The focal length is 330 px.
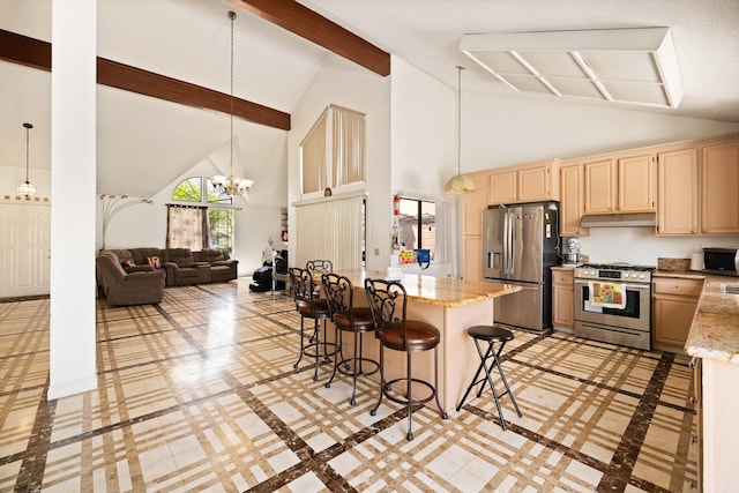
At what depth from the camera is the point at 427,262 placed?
555 cm

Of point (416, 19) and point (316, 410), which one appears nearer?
point (316, 410)

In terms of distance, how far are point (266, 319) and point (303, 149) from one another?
4141mm

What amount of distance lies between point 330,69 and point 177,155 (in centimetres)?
434

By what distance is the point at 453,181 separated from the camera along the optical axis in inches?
168

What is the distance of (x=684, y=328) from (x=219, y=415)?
4789 mm

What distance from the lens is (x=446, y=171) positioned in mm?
6133

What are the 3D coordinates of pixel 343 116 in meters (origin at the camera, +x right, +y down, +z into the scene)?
(-0.50, -2.50, 6.40)

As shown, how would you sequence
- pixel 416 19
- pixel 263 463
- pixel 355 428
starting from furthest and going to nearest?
pixel 416 19 > pixel 355 428 > pixel 263 463

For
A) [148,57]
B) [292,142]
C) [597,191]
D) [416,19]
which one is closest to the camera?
[416,19]

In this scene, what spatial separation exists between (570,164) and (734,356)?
4.13 m

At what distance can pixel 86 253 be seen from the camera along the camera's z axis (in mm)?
2879

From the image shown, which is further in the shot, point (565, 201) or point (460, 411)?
point (565, 201)

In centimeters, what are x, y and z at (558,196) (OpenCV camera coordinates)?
(273, -72, 484)

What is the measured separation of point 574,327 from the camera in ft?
14.8

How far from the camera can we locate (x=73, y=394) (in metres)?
2.80

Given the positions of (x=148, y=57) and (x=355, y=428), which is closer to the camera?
(x=355, y=428)

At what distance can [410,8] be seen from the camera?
327cm

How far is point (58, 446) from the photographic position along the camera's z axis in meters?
2.13

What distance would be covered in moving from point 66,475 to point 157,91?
665 cm

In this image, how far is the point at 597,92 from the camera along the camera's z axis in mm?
3742

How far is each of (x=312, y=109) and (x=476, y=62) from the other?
4.17 meters

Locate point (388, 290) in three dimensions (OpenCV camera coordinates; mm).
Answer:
(132, 304, 2316)
